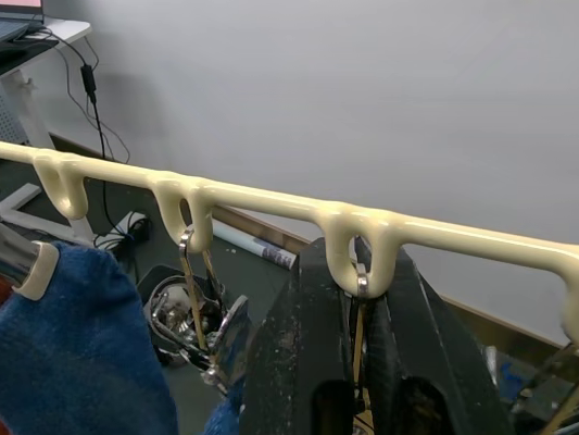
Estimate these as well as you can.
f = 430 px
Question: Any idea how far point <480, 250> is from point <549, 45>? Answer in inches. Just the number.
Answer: 29

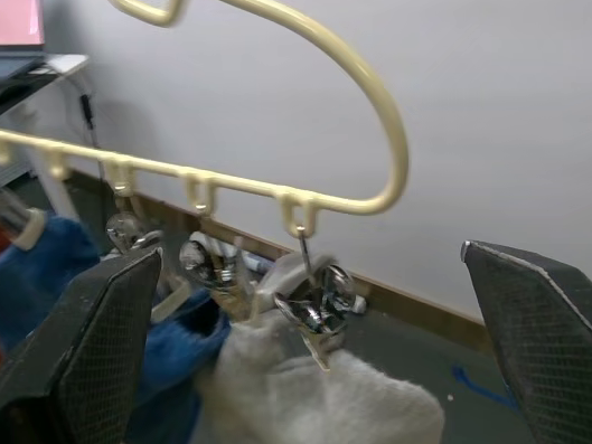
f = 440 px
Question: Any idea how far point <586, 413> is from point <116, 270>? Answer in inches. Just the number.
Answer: 3

